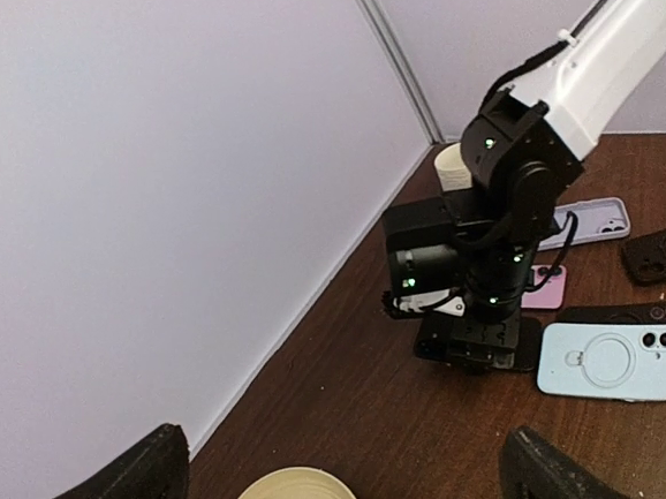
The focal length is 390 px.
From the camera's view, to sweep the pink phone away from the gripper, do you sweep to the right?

yes

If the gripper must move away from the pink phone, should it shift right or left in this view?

left

